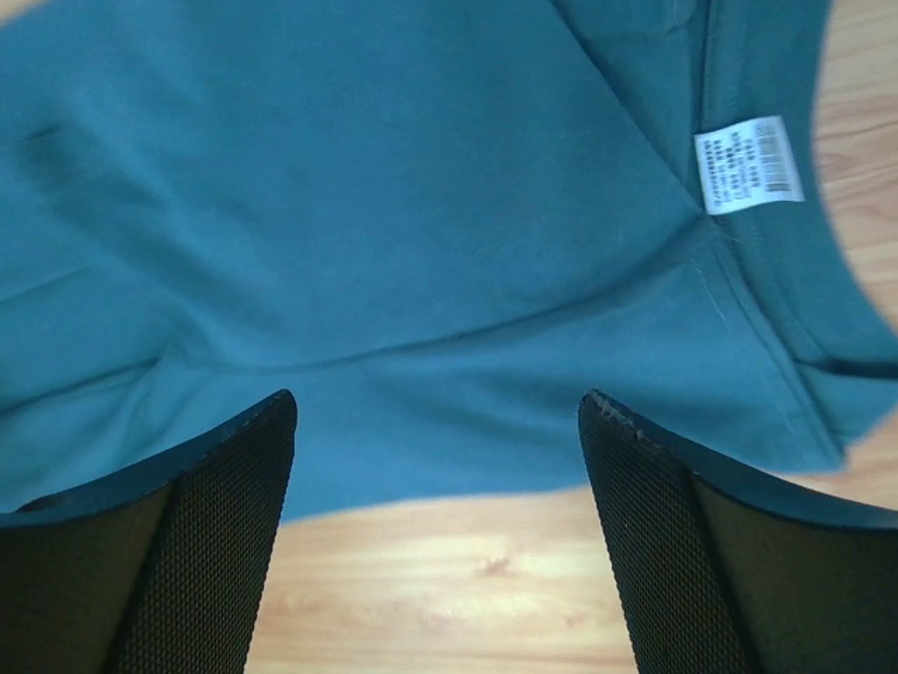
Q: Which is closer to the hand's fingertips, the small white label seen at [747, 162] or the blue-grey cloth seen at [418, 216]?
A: blue-grey cloth
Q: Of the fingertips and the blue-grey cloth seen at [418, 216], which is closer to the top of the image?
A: the blue-grey cloth seen at [418, 216]
